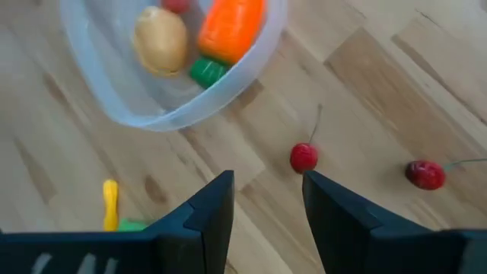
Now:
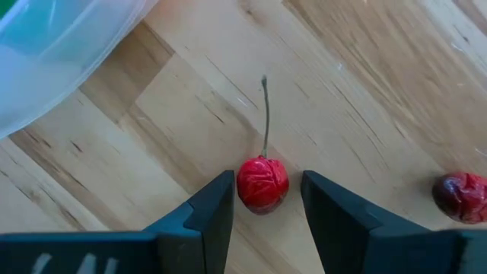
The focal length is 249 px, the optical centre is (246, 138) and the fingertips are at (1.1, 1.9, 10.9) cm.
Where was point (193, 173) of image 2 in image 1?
[267, 151]
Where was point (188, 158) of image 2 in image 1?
[265, 143]
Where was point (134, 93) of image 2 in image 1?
[240, 108]
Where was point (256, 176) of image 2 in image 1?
[302, 151]
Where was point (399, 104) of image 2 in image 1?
[388, 120]
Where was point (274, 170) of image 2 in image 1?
[312, 151]
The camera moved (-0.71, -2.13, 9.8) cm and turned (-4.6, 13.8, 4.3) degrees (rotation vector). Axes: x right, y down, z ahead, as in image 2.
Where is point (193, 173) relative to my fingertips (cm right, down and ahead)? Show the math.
Same point in image 1: (267, 151)
Lens distortion: small
With the camera's turn undone = (267, 151) rotated by (4.6, -13.8, -4.3) degrees = (207, 132)
Parallax in y = 132 - 173 = -41 px
Pixels from centre = 132 - 138 = -6 px
Depth = (focal length * move down - pixels from centre * move ahead) / parallax = (249 * (-2.13) - (-6) * 9.8) / (-41) = (-530.37 - (-58.8)) / (-41) = -471.57 / (-41) = 11.5 cm
Right of the camera = (x - centre x) * depth / focal length = (193 - 246) * 11.5 / 249 = -2.4 cm
Down from the camera = (y - centre y) * depth / focal length = (173 - 138) * 11.5 / 249 = 1.6 cm
From the fingertips = (right, down, depth) - fingertips = (-2.4, 1.6, 11.5) - (1.1, 1.9, 10.9) = (-3.5, -0.3, 0.6) cm
Would the fingertips close on that exact spot? maybe
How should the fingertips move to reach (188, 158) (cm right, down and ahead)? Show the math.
Same point in image 1: (265, 143)
Lens distortion: small
With the camera's turn undone = (265, 143) rotated by (4.6, -13.8, -4.3) degrees = (204, 124)
Parallax in y = 124 - 158 = -34 px
Pixels from centre = 124 - 138 = -14 px
Depth = (focal length * move down - pixels from centre * move ahead) / parallax = (249 * (-2.13) - (-14) * 9.8) / (-34) = (-530.37 - (-137.2)) / (-34) = -393.17 / (-34) = 11.6 cm
Right of the camera = (x - centre x) * depth / focal length = (188 - 246) * 11.6 / 249 = -2.7 cm
Down from the camera = (y - centre y) * depth / focal length = (158 - 138) * 11.6 / 249 = 0.9 cm
From the fingertips = (right, down, depth) - fingertips = (-2.7, 0.9, 11.6) - (1.1, 1.9, 10.9) = (-3.8, -1.0, 0.7) cm
Would the fingertips close on that exact spot? maybe
